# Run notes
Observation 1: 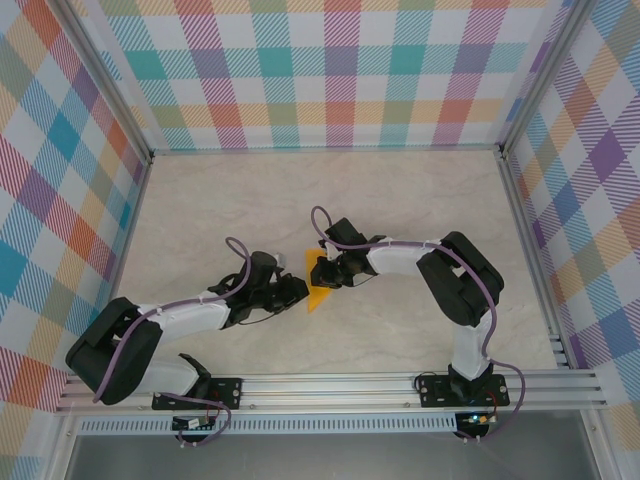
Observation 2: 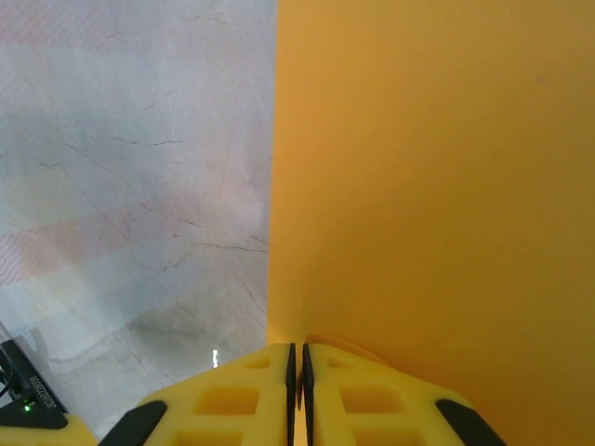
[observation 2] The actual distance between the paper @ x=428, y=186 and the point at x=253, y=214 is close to 1.9 inches.
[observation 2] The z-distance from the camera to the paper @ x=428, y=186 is 2.7 inches.
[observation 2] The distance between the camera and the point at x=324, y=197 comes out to 3.3 inches.
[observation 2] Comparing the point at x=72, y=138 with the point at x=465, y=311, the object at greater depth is the point at x=72, y=138.
